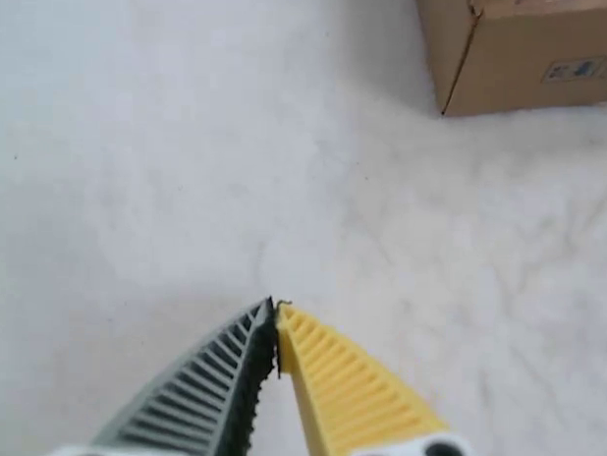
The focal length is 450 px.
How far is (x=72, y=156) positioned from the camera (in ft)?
0.601

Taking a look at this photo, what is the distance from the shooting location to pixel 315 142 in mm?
182

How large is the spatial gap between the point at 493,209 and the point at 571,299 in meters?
0.041

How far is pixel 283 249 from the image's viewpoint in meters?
0.169

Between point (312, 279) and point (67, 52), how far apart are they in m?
0.147

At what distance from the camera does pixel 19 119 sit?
18.7 cm

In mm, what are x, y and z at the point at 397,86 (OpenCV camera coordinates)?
(39, -59, 188)

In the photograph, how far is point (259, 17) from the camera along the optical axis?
0.653 feet

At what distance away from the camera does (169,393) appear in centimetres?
9.1

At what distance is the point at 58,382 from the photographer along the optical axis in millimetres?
158

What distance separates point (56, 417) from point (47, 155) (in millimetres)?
102

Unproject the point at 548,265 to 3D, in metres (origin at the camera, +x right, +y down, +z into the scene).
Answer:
(0.089, 0.014, 0.165)

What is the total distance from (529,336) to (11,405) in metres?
0.184

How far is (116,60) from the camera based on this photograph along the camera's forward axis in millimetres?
194

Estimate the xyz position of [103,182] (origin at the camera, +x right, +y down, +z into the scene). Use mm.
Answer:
(-81, -19, 181)

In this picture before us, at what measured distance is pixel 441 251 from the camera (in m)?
0.167

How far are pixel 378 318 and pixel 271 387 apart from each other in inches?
1.75

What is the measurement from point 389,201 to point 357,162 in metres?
0.021
